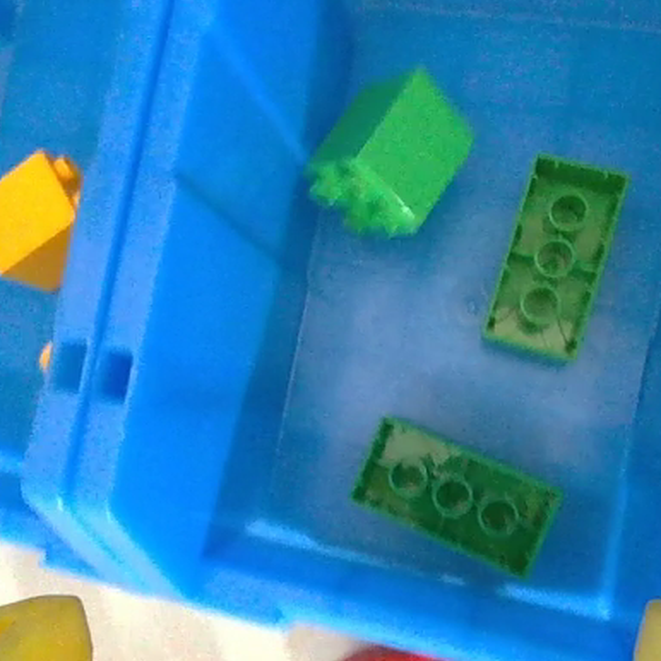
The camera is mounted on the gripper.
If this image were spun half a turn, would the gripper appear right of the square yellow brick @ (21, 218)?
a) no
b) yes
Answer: a
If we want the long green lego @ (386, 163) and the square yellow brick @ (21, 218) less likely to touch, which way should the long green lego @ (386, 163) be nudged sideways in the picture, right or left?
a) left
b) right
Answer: b
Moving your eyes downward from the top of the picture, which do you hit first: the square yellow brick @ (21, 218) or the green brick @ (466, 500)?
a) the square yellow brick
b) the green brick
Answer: a
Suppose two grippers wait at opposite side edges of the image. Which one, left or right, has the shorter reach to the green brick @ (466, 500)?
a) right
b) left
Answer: a
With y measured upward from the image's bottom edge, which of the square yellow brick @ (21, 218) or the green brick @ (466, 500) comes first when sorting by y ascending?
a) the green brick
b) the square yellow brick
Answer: a
